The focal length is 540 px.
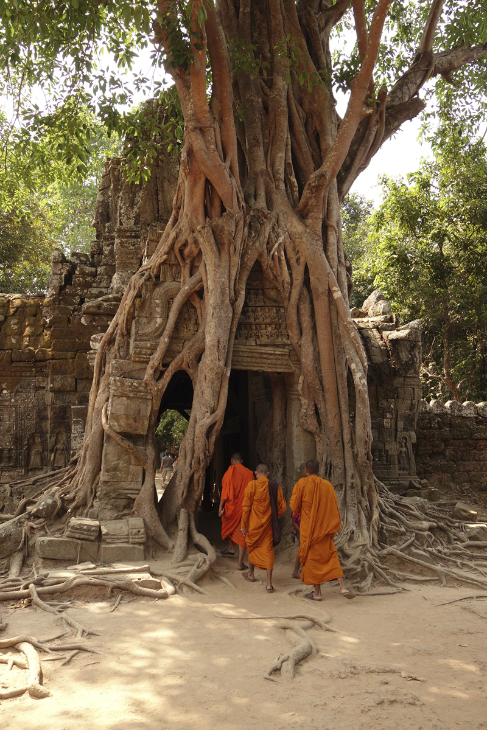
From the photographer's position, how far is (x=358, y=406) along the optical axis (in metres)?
5.46

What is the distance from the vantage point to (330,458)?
219 inches

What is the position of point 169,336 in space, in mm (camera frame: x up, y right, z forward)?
(293, -750, 5461)

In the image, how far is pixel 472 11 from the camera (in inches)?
254

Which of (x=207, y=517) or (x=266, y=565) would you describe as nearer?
(x=266, y=565)

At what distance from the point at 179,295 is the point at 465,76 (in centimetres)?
580

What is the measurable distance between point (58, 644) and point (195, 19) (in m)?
5.04

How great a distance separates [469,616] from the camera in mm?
3961

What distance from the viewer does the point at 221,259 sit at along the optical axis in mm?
5598

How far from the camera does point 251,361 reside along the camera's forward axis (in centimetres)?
579

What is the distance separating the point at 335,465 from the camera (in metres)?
5.49

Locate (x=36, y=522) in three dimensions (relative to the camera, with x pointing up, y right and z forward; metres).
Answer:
(-1.44, -1.89, 4.93)

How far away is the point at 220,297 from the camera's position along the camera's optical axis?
5445mm

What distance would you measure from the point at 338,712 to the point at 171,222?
4.84 metres

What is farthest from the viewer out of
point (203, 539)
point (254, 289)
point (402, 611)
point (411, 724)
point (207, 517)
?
point (207, 517)

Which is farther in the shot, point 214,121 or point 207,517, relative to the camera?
point 207,517

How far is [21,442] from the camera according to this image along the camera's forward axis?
23.5ft

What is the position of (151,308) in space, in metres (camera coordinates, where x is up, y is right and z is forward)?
(0.60, -0.96, 5.64)

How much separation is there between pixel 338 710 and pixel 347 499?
281 cm

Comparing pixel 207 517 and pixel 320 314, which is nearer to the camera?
pixel 320 314

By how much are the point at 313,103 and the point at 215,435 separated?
13.5 feet

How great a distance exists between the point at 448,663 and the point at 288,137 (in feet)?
17.7

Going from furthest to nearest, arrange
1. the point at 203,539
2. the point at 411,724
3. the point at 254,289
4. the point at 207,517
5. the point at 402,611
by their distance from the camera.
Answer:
the point at 207,517 > the point at 254,289 > the point at 203,539 > the point at 402,611 > the point at 411,724
